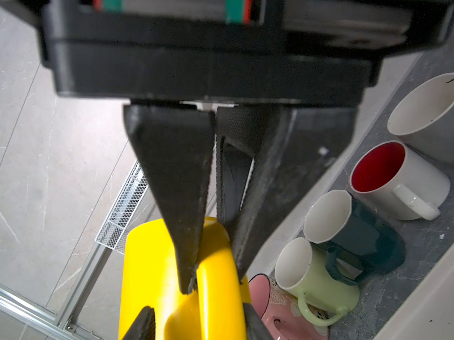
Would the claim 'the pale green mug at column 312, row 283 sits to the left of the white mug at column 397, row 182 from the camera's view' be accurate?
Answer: Yes
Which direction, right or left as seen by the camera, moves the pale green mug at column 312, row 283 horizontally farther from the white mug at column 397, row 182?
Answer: Left
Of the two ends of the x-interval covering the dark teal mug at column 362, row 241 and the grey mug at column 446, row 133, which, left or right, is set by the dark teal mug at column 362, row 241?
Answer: Left
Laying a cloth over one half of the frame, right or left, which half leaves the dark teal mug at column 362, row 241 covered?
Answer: Right
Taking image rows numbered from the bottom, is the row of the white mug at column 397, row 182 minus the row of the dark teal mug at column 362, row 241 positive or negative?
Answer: Positive
